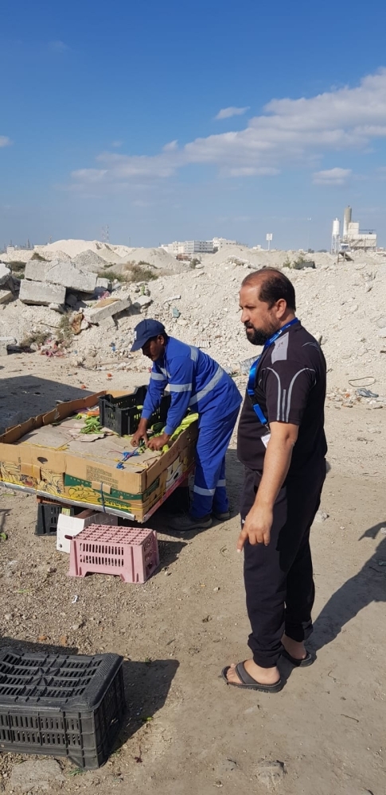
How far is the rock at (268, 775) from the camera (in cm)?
223.8
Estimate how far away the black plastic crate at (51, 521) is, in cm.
433.6
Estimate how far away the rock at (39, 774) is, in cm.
227.3
